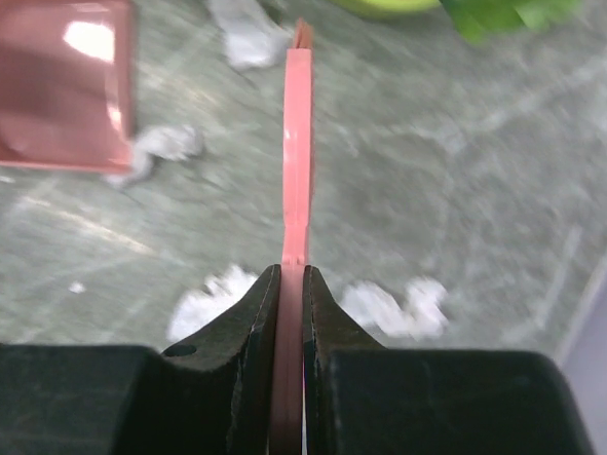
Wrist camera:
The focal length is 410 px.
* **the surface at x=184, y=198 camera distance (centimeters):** 34
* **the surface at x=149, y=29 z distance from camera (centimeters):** 33
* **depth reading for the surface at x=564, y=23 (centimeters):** 35
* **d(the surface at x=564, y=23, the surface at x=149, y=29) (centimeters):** 36
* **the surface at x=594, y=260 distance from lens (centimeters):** 37
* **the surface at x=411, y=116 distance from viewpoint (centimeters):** 35
